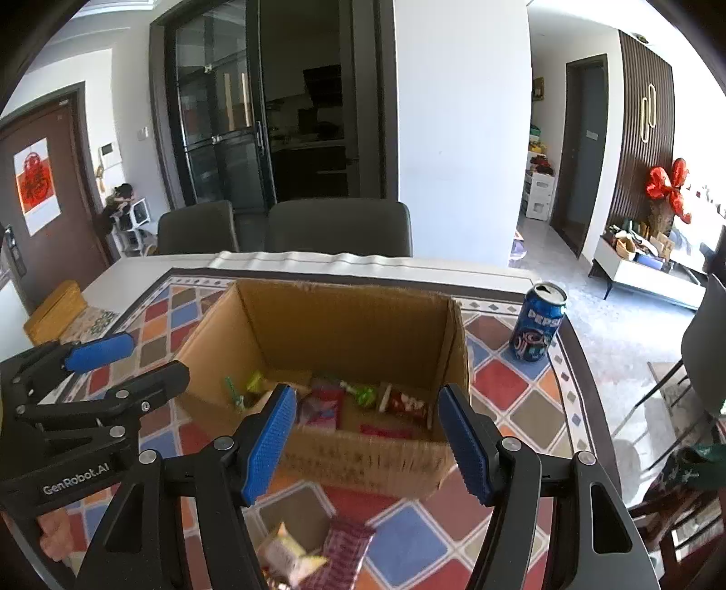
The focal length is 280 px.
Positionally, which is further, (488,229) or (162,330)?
(488,229)

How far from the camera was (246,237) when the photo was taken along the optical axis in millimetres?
1689

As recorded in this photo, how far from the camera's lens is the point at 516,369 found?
35.4 centimetres

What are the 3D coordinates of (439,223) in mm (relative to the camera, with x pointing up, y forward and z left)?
(431, 1279, -349)

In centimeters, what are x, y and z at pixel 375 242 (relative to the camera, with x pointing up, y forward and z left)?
(16.3, 63.5, -1.9)

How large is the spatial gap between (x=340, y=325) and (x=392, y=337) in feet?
0.178

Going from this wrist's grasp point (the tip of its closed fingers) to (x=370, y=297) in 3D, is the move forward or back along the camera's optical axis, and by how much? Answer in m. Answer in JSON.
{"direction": "forward", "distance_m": 0.129}

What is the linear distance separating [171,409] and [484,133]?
53.93 inches

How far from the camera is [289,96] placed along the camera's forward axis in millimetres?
2595

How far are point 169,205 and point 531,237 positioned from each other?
125.89 inches

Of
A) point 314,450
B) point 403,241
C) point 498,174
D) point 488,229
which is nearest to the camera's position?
point 314,450

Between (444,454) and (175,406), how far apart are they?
1.217ft

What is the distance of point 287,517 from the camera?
0.221 m

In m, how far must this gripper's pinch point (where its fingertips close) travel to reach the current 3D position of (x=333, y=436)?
0.043

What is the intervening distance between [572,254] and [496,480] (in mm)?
2943

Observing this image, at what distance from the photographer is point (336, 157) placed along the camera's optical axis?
2.881 m

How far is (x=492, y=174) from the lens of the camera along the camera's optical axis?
106.8 centimetres

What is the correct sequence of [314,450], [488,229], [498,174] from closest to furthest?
1. [314,450]
2. [498,174]
3. [488,229]

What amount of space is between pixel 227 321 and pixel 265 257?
0.420 m

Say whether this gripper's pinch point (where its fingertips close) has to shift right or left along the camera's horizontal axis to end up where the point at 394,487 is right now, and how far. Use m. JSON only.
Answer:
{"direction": "right", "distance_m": 0.022}

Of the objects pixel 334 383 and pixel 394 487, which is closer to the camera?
pixel 394 487

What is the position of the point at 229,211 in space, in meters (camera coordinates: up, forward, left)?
(0.320, 0.764, 0.432)

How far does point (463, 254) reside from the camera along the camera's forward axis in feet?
4.452

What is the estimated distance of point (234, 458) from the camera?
70 mm

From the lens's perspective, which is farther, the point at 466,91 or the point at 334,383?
the point at 466,91

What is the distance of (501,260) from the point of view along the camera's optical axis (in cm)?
132.8

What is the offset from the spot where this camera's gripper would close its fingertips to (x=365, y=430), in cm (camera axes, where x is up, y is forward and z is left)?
(-9.3, 16.2, 0.2)
